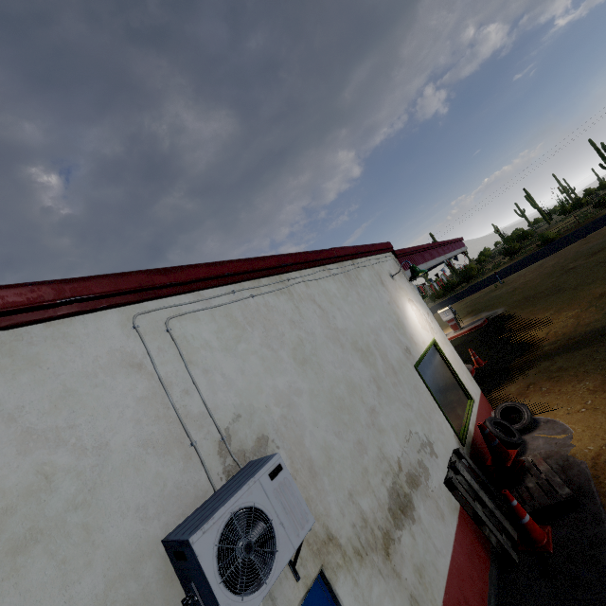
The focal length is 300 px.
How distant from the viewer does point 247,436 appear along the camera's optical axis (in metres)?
2.59

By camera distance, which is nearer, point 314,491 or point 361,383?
point 314,491

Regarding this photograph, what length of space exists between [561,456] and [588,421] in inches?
41.6

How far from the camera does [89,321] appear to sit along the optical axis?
2.19 m

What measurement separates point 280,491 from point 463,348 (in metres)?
14.5

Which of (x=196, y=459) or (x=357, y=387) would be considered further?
(x=357, y=387)

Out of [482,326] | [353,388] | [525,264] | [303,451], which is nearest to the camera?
[303,451]

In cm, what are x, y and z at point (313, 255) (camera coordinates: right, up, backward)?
(17, 75, -475)

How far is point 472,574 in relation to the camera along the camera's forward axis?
3.75 meters

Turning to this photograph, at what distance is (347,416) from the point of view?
11.8 ft

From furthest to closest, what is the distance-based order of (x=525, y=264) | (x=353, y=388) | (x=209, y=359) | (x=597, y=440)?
(x=525, y=264) → (x=597, y=440) → (x=353, y=388) → (x=209, y=359)

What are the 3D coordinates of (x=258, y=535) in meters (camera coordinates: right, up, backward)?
(-0.27, -1.42, -1.86)

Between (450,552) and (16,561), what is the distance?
167 inches

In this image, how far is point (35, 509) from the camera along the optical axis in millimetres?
1577

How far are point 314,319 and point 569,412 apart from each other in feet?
19.7

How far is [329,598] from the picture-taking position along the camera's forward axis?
2.47 metres

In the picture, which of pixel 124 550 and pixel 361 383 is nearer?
pixel 124 550

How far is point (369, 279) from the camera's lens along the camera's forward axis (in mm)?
5996

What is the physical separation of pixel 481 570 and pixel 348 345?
332 centimetres

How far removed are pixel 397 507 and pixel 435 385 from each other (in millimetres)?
2901

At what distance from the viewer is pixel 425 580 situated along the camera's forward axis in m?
3.17

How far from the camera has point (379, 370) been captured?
457 cm

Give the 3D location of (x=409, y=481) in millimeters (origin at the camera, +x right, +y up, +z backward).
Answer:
(1331, -2231, -3787)
